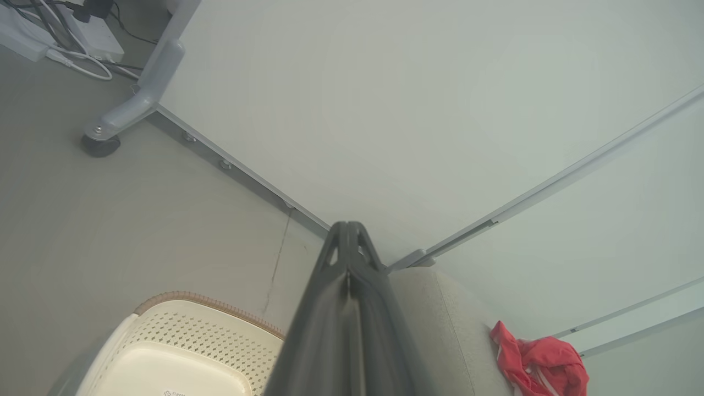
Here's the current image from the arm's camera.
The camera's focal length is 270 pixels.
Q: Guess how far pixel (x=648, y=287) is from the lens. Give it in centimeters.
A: 101.7cm.
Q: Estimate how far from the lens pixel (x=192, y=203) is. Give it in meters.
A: 0.602m.
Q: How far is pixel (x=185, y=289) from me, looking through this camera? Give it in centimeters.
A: 49.1cm.
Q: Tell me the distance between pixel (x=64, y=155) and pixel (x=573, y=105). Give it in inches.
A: 42.3in.
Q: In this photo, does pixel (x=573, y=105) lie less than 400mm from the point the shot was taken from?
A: No.
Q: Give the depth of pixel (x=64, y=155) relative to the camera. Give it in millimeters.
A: 459mm.
